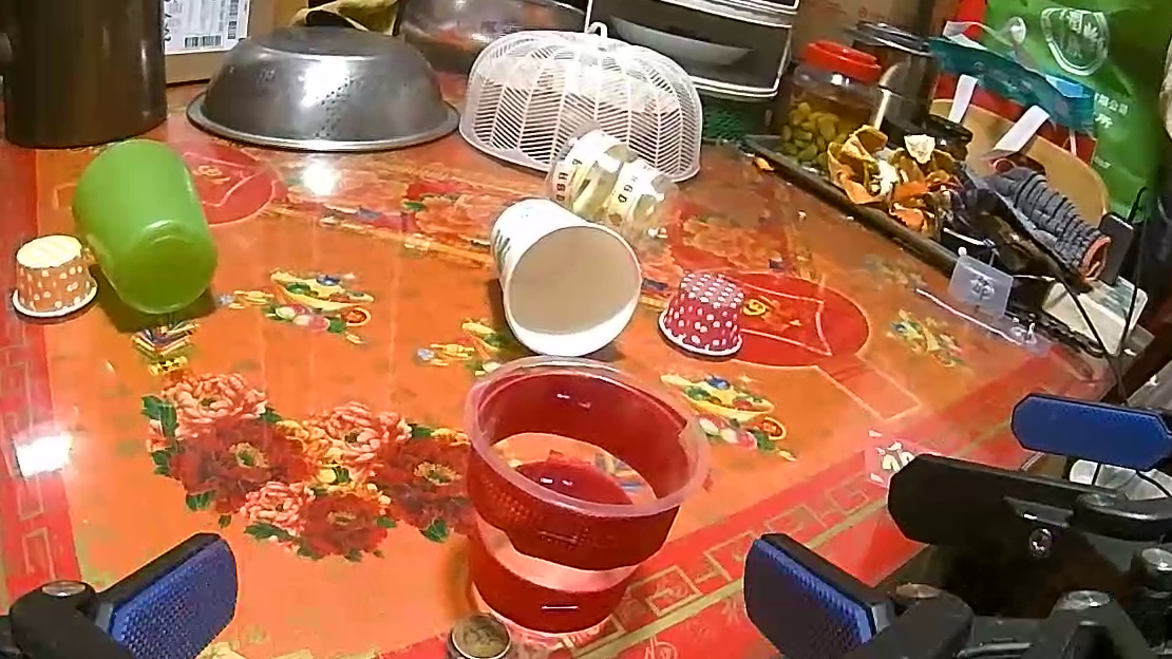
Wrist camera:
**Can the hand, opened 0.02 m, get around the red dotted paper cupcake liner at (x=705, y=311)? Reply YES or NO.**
NO

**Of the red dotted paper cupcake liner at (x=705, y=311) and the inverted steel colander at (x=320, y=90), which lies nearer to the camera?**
red dotted paper cupcake liner

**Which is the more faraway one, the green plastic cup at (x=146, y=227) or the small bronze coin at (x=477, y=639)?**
green plastic cup

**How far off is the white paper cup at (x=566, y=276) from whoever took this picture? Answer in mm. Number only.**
392

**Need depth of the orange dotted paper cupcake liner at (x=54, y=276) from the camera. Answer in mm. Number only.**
367

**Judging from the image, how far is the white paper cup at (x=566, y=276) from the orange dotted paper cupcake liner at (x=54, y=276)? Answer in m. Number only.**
0.268

